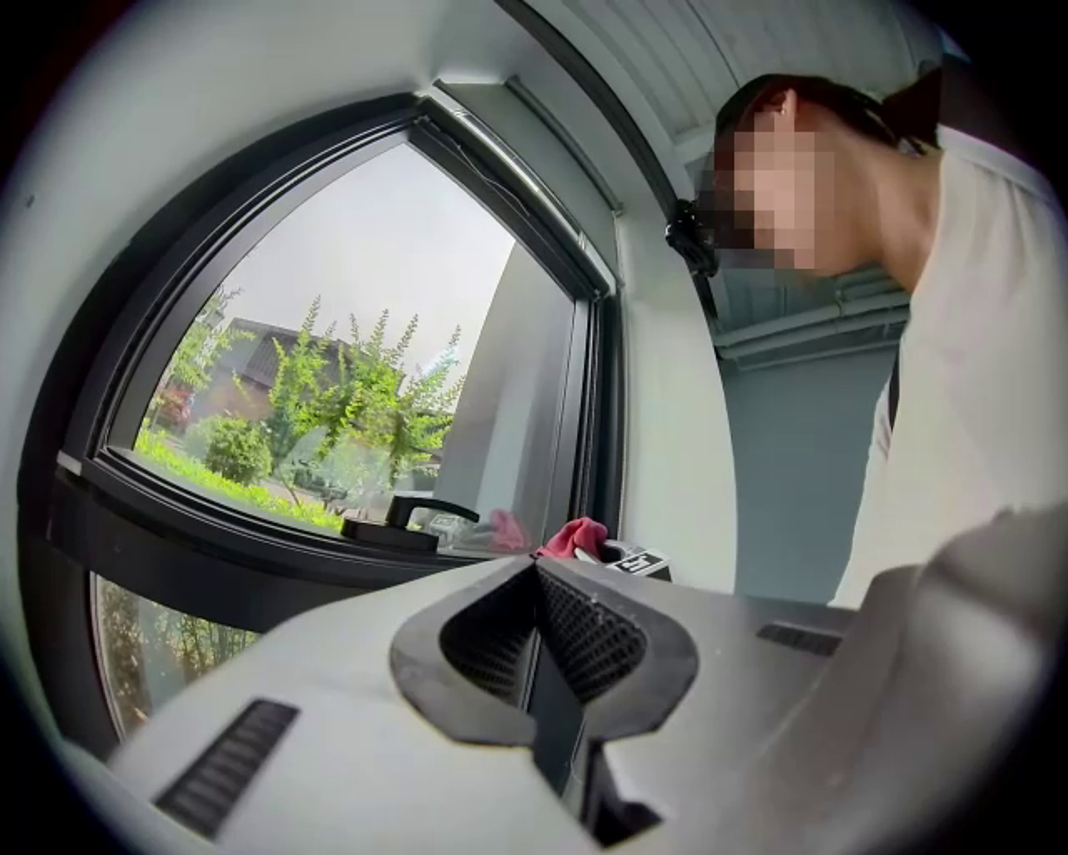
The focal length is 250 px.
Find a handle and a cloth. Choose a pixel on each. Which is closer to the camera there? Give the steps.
Handle: at (429, 503), depth ≈ 30.3 cm
Cloth: at (578, 536), depth ≈ 43.2 cm
Depths: 30.3 < 43.2
Closer: handle
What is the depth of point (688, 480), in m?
0.429
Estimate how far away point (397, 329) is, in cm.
35.1
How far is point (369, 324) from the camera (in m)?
0.317
